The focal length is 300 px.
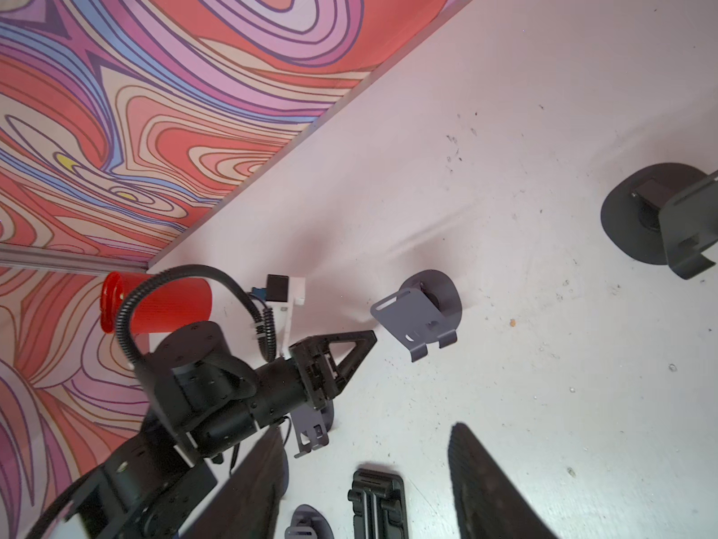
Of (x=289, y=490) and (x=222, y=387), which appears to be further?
(x=289, y=490)

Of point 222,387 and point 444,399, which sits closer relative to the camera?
point 222,387

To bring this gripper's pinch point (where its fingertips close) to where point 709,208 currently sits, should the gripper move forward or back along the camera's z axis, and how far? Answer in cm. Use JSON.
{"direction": "forward", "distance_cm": 10.4}

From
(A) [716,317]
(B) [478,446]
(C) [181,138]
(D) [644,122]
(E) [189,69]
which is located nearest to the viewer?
(B) [478,446]

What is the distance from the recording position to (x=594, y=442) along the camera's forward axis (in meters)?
0.277

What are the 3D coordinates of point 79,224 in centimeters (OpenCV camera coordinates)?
(-60.2, -9.0, 67.1)

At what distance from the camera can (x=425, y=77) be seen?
1.413 ft

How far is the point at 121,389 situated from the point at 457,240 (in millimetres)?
844

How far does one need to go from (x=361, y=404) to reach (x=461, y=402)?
141 mm

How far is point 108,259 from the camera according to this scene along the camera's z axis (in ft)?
2.645

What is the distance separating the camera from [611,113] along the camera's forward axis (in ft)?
0.987

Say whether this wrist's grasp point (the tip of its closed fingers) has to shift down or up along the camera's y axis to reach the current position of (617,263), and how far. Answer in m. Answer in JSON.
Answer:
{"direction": "up", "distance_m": 0.056}

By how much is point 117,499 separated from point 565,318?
0.426m

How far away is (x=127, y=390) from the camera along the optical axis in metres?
0.755

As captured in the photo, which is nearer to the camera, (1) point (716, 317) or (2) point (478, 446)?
(2) point (478, 446)

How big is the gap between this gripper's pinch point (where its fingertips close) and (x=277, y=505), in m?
0.033

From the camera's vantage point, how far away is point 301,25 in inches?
16.68

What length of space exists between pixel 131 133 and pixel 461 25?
53.6 centimetres

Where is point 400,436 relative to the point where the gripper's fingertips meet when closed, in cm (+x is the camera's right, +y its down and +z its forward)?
(5.0, 14.8, 28.8)

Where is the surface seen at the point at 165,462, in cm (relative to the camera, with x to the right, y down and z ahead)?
(-16.6, 15.5, 26.6)

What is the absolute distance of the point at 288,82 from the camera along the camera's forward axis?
1.615 ft

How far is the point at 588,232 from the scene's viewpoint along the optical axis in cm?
30.0

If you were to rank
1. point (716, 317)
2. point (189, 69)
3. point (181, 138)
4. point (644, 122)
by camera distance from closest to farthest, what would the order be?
point (716, 317), point (644, 122), point (189, 69), point (181, 138)

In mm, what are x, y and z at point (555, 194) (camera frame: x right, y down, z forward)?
(214, -76, 320)

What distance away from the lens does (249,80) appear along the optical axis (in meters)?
0.476

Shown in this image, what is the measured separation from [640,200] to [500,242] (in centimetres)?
12.6

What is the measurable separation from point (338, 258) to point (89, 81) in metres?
0.412
